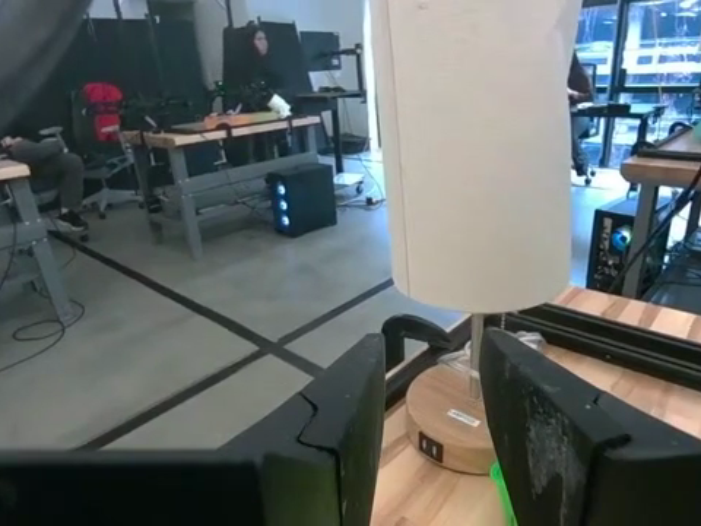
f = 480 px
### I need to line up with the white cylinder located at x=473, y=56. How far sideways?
40 mm right

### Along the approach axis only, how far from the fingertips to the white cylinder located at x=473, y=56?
235 mm

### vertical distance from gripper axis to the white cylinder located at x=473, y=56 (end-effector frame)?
80 mm up

